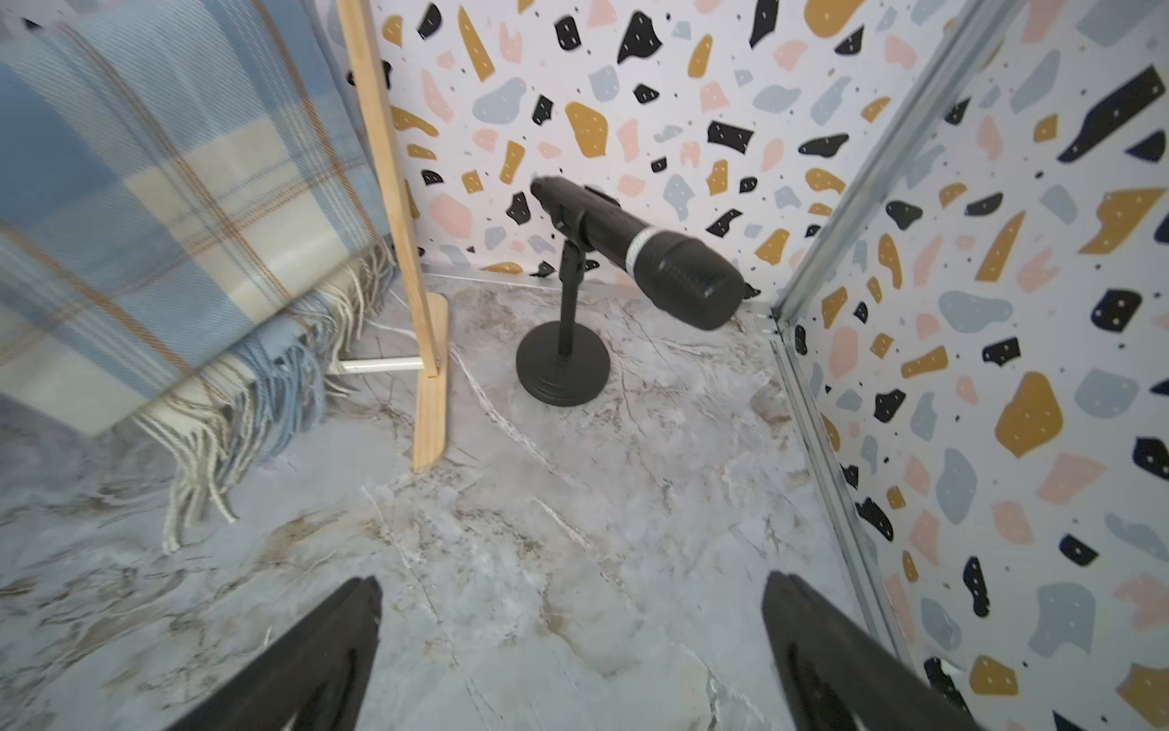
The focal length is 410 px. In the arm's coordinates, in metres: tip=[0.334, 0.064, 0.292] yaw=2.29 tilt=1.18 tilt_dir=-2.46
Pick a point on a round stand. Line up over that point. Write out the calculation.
Round stand: pixel (566, 382)
Spot straight below the gripper: (540, 697)
Offset right in the picture ~ 0.010 m
Offset up in the picture ~ 0.256 m
Picture right, in the arm's axes = (cos(yaw), sin(yaw)) = (cos(2.29), sin(2.29)) = (-0.659, 0.752)
Picture up, in the arm's axes = (-sin(yaw), cos(yaw)) = (-0.752, -0.659)
Move = offset right * picture right + offset up * picture up = 0.010 * (-0.659, 0.752) + 0.256 * (-0.752, -0.659) = (-0.199, -0.161) m
Goal = tip + move = (0.334, 0.064) + (-0.199, -0.161) = (0.135, -0.097) m
Distance to move = sqrt((-0.199)**2 + (-0.161)**2) = 0.256 m
Lined up to begin with (within 0.02 m)? 0.256 >= 0.02, so no
